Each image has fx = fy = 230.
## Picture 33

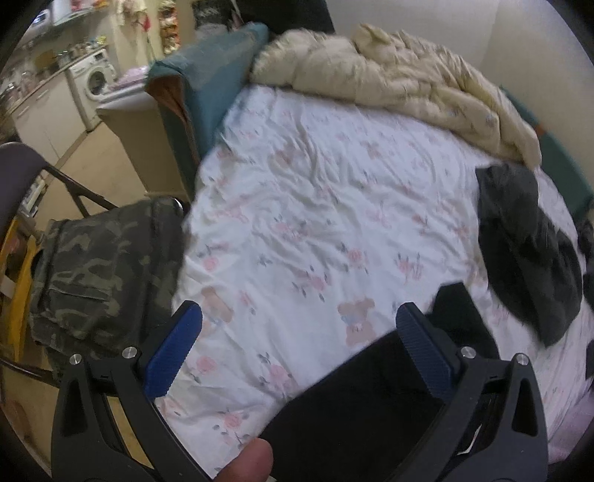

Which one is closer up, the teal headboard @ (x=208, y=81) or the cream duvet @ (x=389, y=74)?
I'd say the teal headboard.

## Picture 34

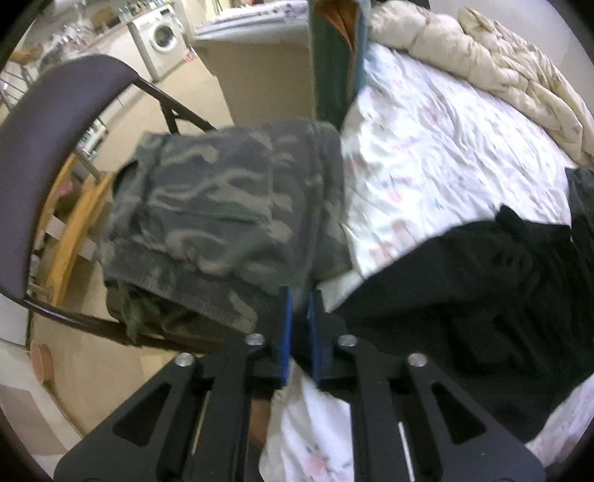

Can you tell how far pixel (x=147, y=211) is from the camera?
That's 7.5in.

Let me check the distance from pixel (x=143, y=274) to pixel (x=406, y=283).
Roughly 9.2in in a straight line.

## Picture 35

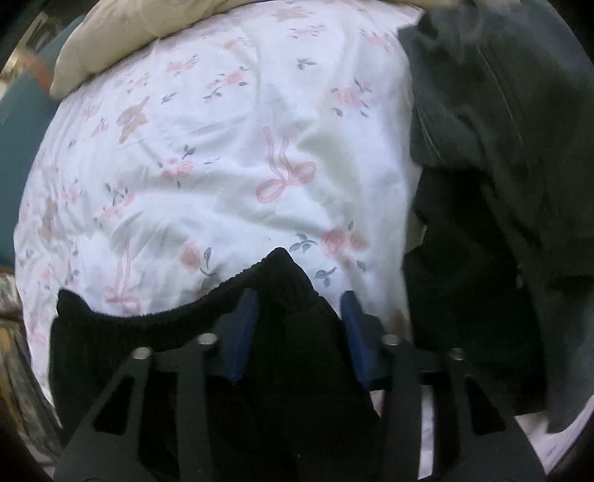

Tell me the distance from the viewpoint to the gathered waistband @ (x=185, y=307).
It's about 5.5in away.

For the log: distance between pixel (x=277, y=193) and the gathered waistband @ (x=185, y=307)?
approx 4.0in

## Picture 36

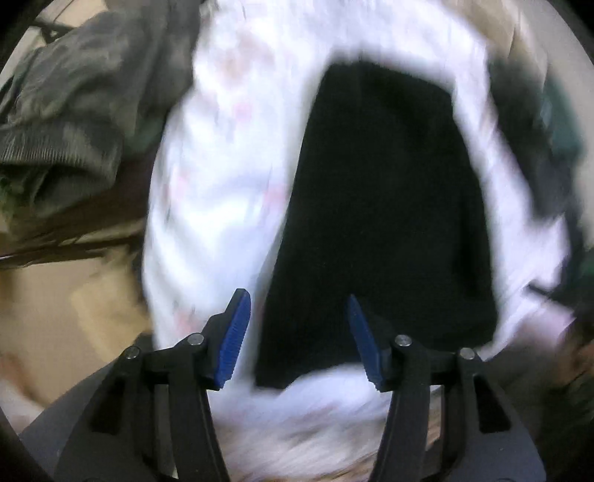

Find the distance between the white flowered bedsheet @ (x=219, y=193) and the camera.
Approximately 6.8in.

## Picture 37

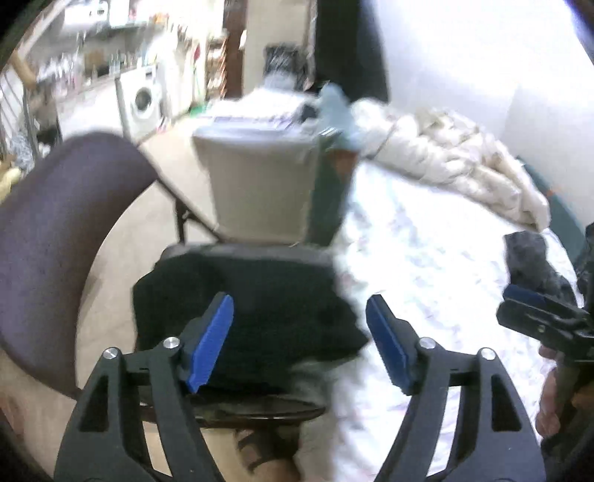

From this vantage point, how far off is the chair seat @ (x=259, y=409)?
Somewhere near 9.2in.

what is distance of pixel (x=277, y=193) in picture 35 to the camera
Around 6.0in.

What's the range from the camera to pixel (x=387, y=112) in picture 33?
Around 23.4in.

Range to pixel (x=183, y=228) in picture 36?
The camera is 6.4in from pixel (x=183, y=228) in picture 36.

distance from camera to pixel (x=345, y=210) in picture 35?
Looks like 5.6in.

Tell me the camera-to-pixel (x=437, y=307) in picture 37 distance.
Roughly 15.2in.

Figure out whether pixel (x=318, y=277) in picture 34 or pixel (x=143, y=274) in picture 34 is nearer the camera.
pixel (x=143, y=274) in picture 34

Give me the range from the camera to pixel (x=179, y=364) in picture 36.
I'd say 2.4in.

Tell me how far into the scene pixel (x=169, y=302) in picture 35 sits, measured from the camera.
The camera is 5.8in from pixel (x=169, y=302) in picture 35.

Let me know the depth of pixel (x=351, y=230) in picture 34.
About 9.5in.

